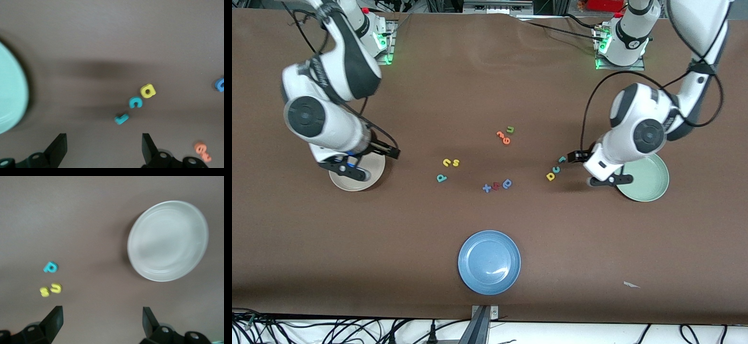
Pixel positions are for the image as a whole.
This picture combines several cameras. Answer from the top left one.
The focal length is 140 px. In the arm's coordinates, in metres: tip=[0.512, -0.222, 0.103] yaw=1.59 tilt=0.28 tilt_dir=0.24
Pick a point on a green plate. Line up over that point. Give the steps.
Green plate: pixel (10, 94)
Where the gripper would land: (104, 98)
Offset right in the picture ≈ -0.168 m
Offset up in the picture ≈ 0.019 m
Picture right, in the arm's axes = (cos(yaw), sin(yaw)) = (cos(1.59), sin(1.59)) = (-0.019, 1.000)
Picture up, in the arm's axes = (-sin(yaw), cos(yaw)) = (-1.000, -0.019)
Move = offset right × picture right + offset up × picture up = -0.168 × (-0.019, 1.000) + 0.019 × (-1.000, -0.019) = (-0.016, -0.168) m
New position = tip + move = (0.512, -0.222) + (-0.016, -0.168) = (0.496, -0.390) m
Length of the move = √((-0.016)² + (-0.168)²) = 0.169 m
Lined up to begin with (within 0.02 m)? 0.169 ≥ 0.02, so no
